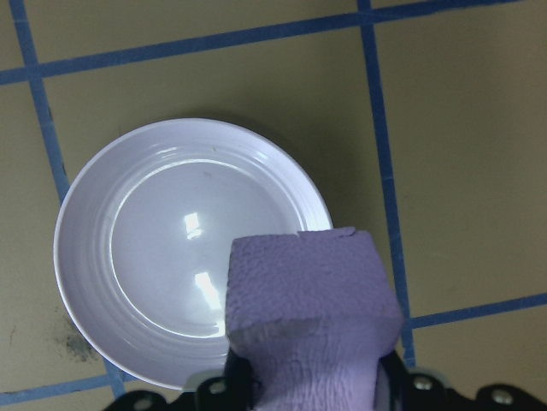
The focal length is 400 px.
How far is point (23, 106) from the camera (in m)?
0.279
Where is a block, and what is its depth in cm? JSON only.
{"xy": [309, 319], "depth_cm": 12.2}
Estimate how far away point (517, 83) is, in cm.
29.4
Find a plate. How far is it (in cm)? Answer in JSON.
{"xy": [155, 248], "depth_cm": 29.7}
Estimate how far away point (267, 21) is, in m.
0.279
